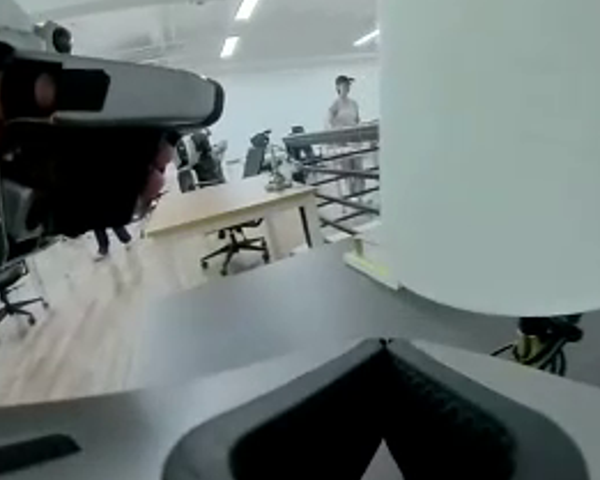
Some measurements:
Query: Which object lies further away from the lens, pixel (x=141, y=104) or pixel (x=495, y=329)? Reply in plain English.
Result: Looks like pixel (x=495, y=329).
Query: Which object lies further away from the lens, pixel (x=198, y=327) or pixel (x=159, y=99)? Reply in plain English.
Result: Looks like pixel (x=198, y=327).
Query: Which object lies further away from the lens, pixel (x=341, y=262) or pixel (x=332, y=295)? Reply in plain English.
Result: Looks like pixel (x=341, y=262).
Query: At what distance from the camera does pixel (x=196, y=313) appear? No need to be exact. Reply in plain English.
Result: Pixel (x=196, y=313) sits about 27 inches away.
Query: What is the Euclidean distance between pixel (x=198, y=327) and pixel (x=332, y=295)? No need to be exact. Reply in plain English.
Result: Straight line: 9 inches.
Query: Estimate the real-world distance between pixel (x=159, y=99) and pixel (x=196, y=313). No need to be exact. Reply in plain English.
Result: It's about 23 inches.
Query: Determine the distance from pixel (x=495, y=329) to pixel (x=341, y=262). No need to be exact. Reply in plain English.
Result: Just about 15 inches.
